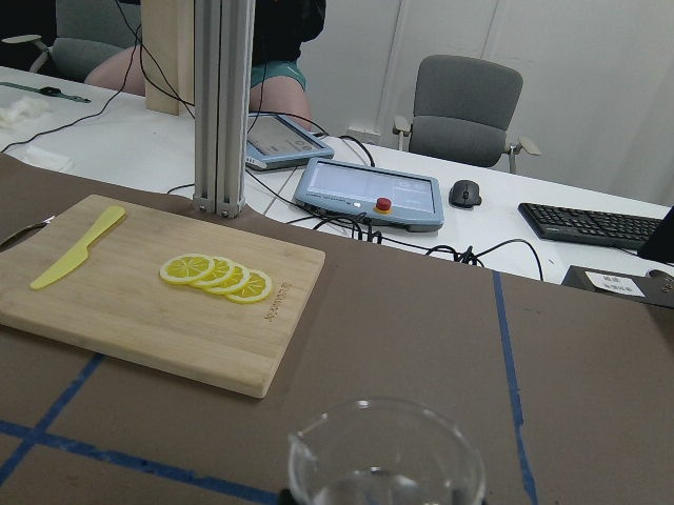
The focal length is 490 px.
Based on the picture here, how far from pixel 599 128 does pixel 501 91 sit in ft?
2.343

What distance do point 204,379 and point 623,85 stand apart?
2518 mm

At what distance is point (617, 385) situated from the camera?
0.529 metres

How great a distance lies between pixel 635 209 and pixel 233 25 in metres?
1.099

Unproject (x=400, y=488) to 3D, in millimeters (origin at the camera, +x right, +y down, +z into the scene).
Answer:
(34, 128, 261)

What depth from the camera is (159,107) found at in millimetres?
1297

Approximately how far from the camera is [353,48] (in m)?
2.374

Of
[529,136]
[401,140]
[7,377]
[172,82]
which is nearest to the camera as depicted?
[7,377]

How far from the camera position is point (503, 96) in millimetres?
2047

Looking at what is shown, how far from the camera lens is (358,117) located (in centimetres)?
254.6

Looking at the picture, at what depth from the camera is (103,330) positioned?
0.457 m

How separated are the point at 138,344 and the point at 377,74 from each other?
7.298 ft

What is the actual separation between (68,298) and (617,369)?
596 mm

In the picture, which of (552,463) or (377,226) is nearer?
(552,463)

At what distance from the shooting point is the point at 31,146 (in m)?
1.014

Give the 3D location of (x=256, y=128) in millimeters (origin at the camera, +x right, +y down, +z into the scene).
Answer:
(-203, -304, 1211)

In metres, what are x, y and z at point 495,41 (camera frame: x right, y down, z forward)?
(0.733, -0.977, 2.267)

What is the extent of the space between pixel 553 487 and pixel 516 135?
91.79 inches

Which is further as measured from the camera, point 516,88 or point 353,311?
point 516,88

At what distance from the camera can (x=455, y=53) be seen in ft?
7.611

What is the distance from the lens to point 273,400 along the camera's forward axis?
0.442m

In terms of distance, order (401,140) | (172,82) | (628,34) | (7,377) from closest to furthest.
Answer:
(7,377), (172,82), (401,140), (628,34)
